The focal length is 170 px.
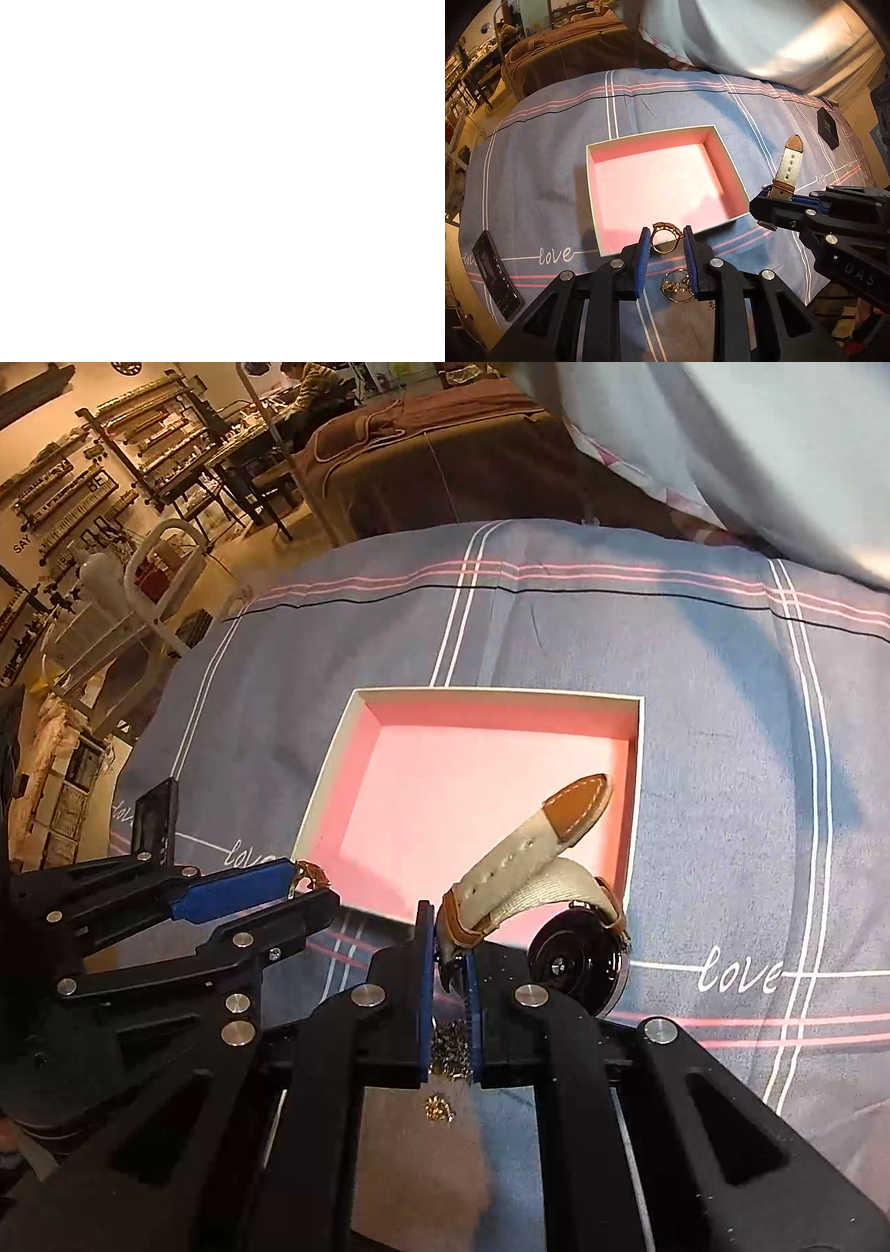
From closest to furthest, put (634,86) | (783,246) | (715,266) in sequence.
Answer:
1. (715,266)
2. (783,246)
3. (634,86)

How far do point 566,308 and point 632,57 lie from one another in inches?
45.11

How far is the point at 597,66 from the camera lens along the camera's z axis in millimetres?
750

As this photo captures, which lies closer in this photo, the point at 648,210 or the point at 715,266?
the point at 715,266

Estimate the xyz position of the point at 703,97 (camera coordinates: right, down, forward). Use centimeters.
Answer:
(8.0, -20.2, 33.9)

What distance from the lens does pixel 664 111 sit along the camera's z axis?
31.1 cm

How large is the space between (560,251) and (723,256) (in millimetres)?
236

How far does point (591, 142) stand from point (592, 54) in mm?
840

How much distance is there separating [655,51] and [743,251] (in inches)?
21.93

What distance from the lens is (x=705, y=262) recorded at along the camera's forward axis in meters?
0.082

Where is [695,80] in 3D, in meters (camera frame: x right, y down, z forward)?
(0.070, -0.262, 0.358)

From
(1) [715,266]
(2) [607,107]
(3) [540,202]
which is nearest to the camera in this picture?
(1) [715,266]

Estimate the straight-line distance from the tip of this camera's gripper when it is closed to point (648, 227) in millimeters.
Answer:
107

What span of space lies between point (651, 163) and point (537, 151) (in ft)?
0.713

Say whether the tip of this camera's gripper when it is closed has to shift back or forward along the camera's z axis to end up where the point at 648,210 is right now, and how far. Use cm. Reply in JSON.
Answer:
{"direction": "forward", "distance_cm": 11.0}

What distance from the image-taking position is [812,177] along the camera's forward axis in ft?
1.063

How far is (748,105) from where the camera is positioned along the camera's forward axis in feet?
1.197

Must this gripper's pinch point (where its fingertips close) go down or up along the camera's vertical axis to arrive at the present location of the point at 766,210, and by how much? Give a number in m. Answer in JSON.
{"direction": "up", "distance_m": 0.018}

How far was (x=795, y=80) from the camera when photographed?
0.399 metres

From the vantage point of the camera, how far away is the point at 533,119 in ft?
0.857

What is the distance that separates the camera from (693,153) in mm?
286

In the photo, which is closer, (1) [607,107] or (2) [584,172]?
(2) [584,172]

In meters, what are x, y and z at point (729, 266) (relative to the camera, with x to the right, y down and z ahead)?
(0.031, 0.039, 0.075)

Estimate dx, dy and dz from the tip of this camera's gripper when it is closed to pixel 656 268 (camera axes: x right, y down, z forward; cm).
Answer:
(-1.4, 7.4, 8.2)

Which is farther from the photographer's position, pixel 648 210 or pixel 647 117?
pixel 647 117

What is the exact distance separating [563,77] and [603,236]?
100.6 cm

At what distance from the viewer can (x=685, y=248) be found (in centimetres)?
10.3
